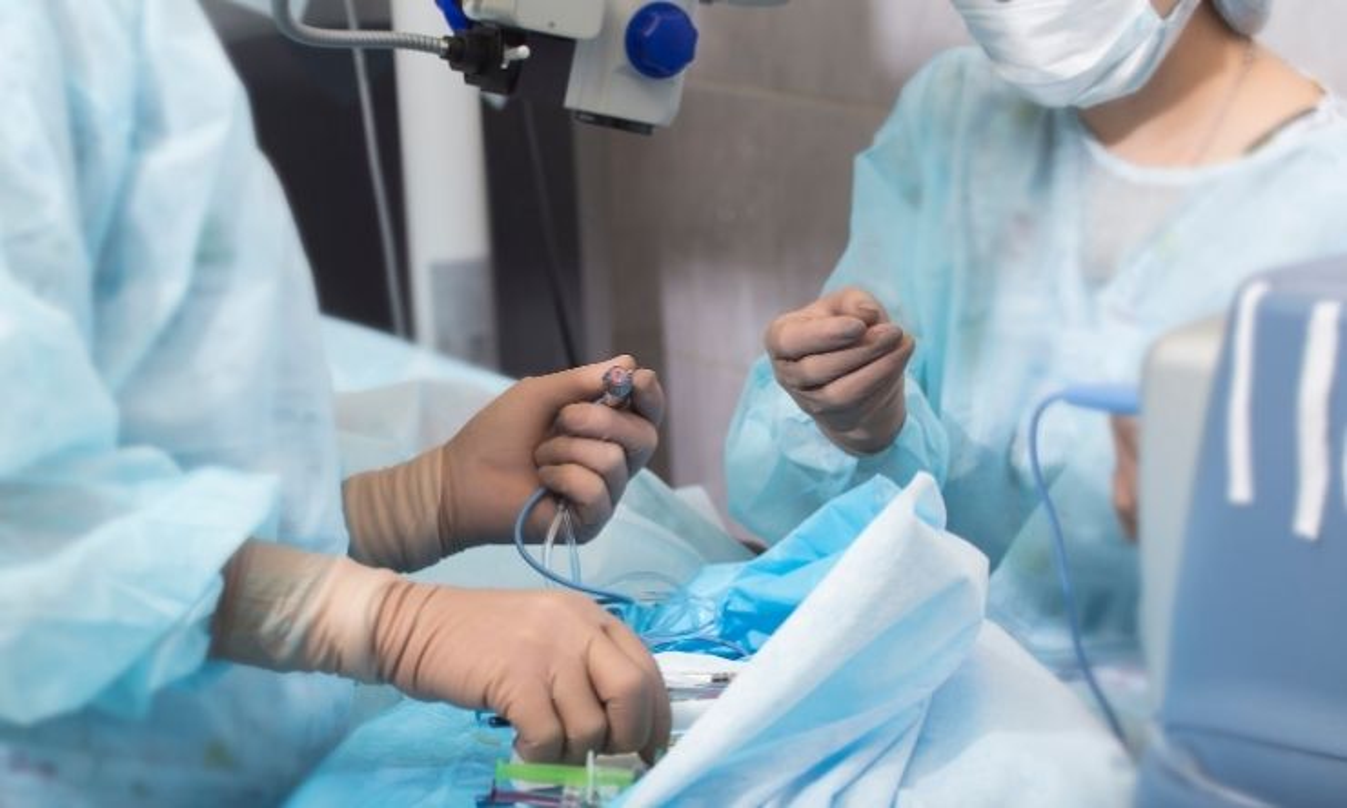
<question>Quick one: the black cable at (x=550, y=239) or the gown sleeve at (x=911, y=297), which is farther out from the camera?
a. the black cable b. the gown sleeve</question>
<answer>a.</answer>
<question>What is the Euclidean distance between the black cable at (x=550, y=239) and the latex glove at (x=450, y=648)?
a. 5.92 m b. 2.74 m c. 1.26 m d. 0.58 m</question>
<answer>d.</answer>
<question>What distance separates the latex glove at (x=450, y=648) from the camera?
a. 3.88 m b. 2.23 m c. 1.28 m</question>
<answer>c.</answer>
